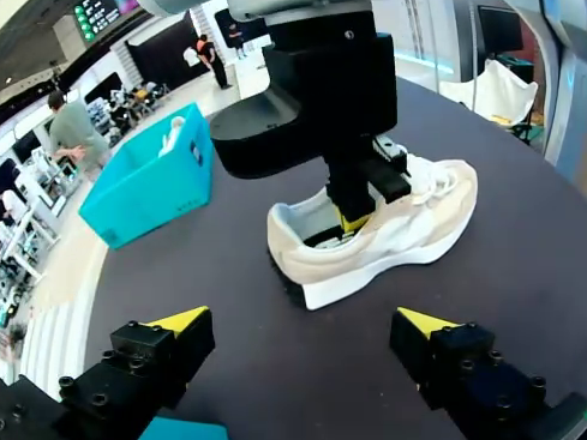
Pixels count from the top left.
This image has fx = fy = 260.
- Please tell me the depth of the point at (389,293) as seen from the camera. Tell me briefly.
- I'd say 0.267 metres.
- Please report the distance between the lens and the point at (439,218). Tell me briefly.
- It's 0.245 metres away.
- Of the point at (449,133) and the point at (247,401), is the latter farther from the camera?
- Nope
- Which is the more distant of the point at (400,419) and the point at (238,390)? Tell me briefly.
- That would be the point at (238,390).
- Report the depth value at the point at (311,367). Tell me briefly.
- Its depth is about 0.237 metres.
